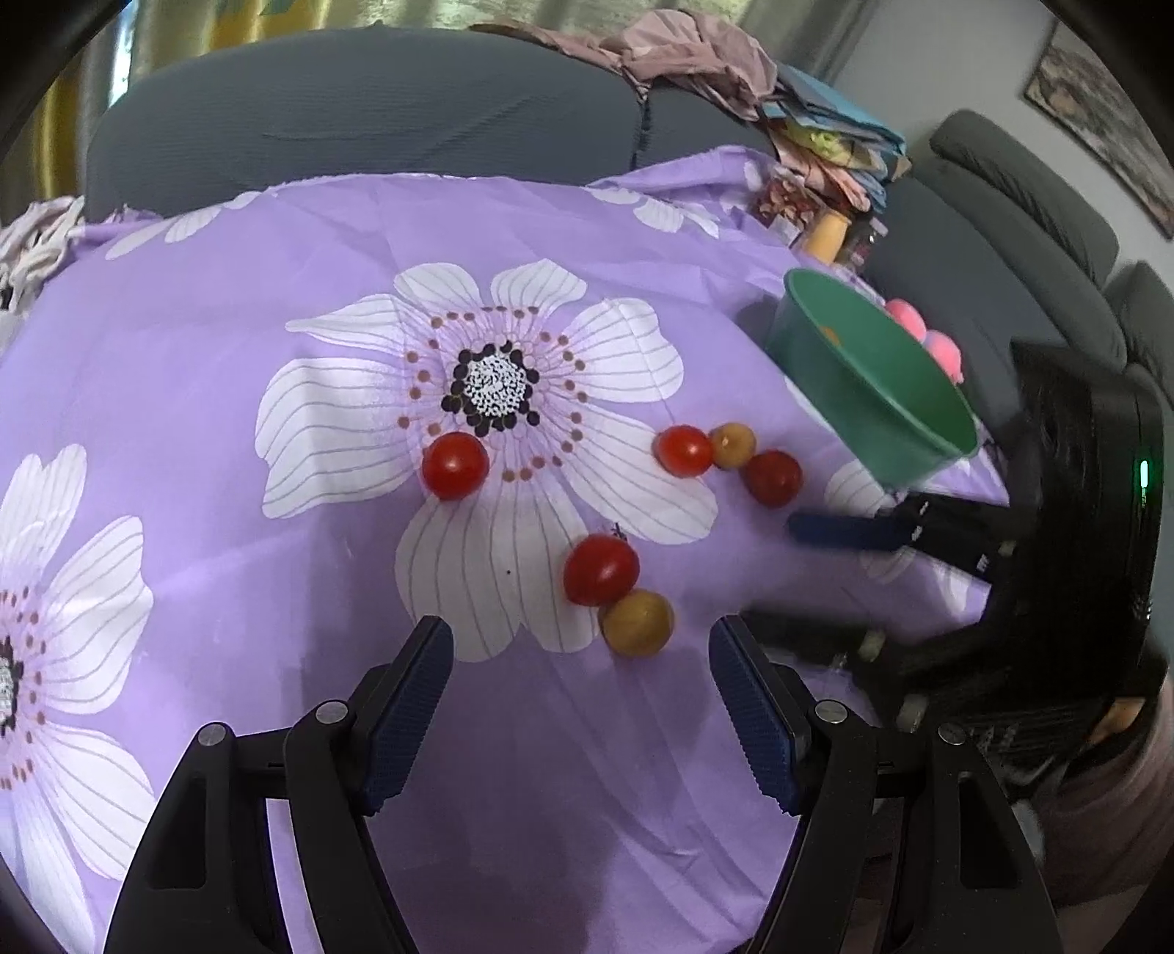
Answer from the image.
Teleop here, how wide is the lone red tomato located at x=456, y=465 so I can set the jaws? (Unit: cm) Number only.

2.9

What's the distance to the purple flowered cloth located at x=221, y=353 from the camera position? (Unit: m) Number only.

0.174

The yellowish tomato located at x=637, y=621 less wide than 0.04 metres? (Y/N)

Y.

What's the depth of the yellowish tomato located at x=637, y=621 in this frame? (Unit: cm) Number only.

15.8

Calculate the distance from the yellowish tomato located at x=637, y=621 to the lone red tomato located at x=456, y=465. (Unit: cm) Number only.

9.1

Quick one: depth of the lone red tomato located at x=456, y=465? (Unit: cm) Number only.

17.3

